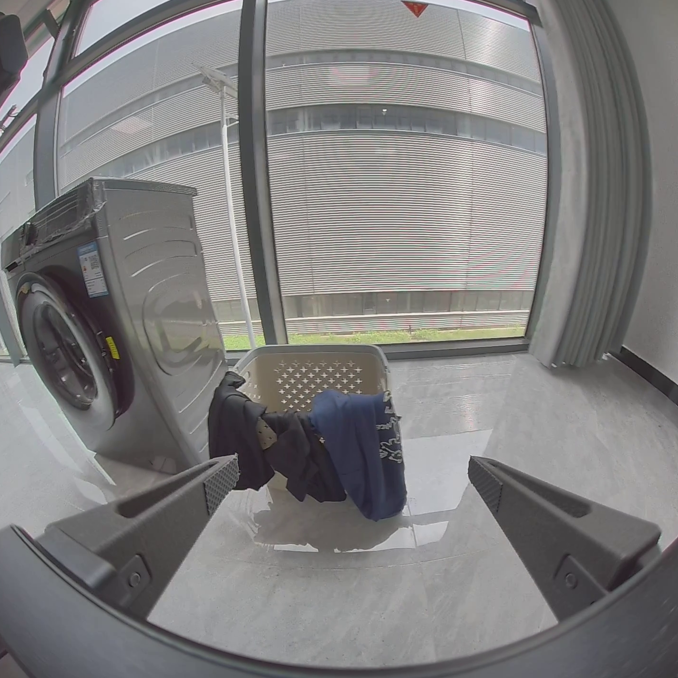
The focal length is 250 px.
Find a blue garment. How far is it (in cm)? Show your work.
Pixel: (360, 446)
Edges: (331, 463), (401, 438)
Apparent size = √((401 − 331)² + (463 − 438)²) = 74 px
True size ≈ 14.7 cm
Distance = focal length × true size ÷ apparent size = 250 × 14.7 ÷ 74 = 49.7 cm
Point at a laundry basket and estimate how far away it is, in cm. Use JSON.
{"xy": [312, 374], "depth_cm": 72.8}
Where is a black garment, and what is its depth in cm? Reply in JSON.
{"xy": [246, 426], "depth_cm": 46.4}
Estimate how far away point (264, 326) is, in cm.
110.8
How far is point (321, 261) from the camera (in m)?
1.153
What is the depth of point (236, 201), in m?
0.983
